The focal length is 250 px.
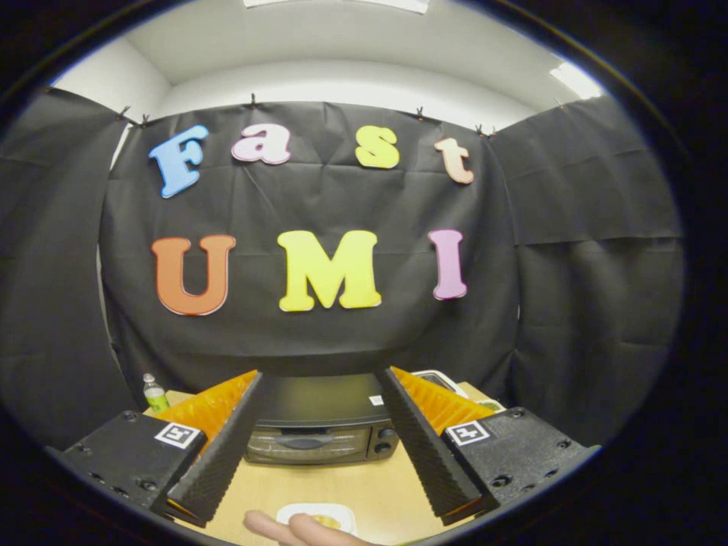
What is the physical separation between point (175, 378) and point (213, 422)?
864mm

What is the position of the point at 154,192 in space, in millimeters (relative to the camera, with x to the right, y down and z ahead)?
(-797, -382, 664)

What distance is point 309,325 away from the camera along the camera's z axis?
770mm

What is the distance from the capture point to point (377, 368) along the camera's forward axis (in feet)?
2.649

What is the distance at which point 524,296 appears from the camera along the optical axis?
97.3 cm

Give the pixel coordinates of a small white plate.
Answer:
(318, 517)

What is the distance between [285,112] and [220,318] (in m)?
1.013

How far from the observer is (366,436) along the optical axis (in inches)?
14.76

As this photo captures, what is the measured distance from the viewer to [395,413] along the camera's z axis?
0.364 ft

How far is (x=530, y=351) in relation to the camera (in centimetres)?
89.0

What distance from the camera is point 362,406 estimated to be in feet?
1.409

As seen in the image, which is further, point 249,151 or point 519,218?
point 519,218

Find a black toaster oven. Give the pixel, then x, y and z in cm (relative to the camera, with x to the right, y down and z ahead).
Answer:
(318, 428), at (-6.6, 31.0, 34.6)

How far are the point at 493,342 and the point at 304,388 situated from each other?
0.854 metres

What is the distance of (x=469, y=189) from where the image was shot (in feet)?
3.400

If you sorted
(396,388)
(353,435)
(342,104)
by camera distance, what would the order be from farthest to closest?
(342,104)
(353,435)
(396,388)

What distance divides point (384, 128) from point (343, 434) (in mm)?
1276

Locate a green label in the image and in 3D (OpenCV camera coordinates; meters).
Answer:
(155, 394), at (-0.497, 0.345, 0.370)

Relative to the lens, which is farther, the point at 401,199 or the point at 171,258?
the point at 401,199

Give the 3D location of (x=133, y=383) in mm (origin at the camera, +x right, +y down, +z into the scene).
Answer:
(-866, 490, 540)
